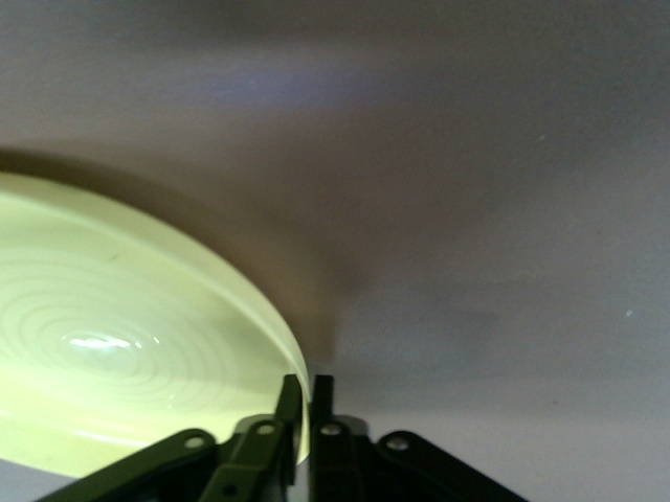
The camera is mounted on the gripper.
**Question:** camera to point x=525, y=398 longer than camera to point x=117, y=255?
**Answer:** yes

**Question:** How far does the camera sit from point x=610, y=103, in cm? Reply in plain English.
**Answer:** It's 8.4 centimetres away.

**Question:** What's the range from the camera to point x=402, y=254, in cm? Reply in plain English.
**Answer:** It's about 11.7 centimetres away.

